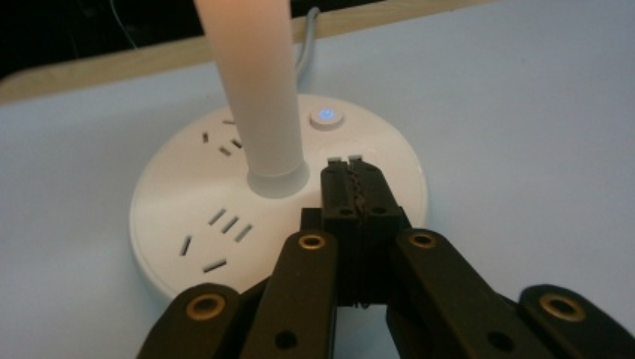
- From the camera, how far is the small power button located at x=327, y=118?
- 15 centimeters
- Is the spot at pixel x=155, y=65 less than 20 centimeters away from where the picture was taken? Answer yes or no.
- No
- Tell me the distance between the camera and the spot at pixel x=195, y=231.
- 11 centimeters
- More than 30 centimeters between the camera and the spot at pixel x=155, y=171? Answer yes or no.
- No
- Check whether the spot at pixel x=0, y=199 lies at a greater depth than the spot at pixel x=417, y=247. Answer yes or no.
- Yes
